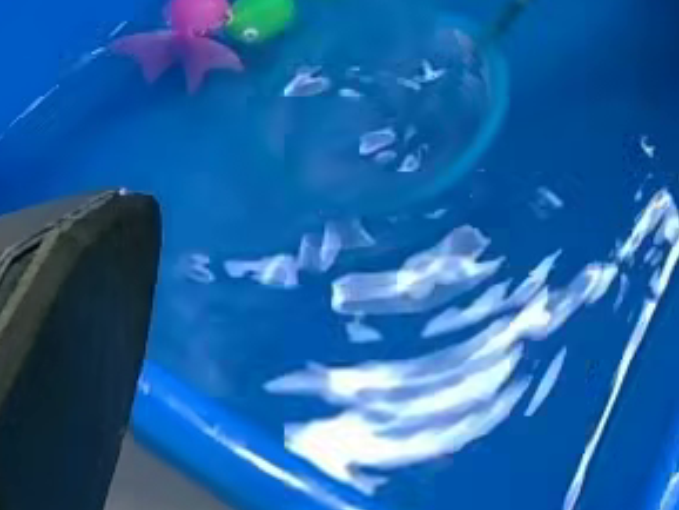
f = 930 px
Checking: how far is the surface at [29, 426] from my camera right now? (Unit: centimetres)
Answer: 7 centimetres
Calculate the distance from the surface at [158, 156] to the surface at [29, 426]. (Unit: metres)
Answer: 0.18 metres
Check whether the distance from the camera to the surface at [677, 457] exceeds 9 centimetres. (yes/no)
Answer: Yes
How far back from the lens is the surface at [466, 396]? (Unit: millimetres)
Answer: 213 millimetres
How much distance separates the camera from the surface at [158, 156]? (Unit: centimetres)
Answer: 25 centimetres
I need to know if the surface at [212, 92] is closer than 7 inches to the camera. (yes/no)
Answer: No
